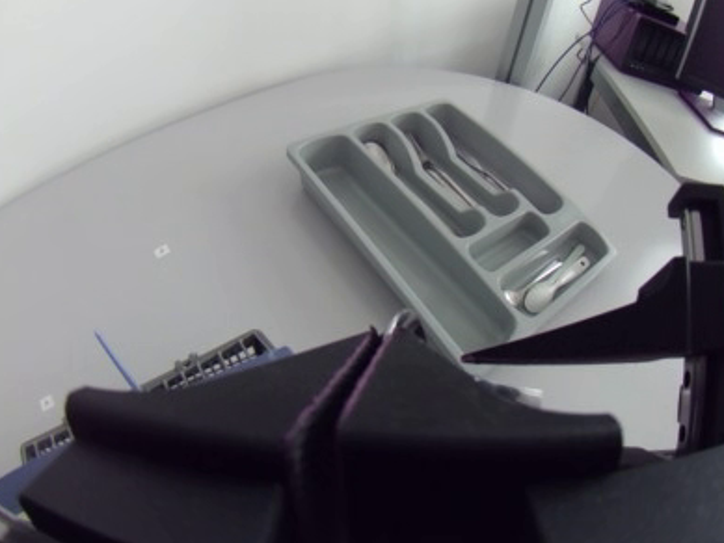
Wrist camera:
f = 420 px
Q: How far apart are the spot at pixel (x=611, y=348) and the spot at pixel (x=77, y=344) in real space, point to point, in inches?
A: 19.1 in
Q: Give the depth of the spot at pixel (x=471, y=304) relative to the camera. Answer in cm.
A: 45.2 cm
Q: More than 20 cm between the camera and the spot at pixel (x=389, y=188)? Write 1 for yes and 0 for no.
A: 1
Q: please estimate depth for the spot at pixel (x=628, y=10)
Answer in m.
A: 0.840 m
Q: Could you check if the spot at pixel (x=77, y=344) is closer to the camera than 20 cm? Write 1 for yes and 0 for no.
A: 0
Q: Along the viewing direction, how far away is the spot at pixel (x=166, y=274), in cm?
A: 45.7 cm
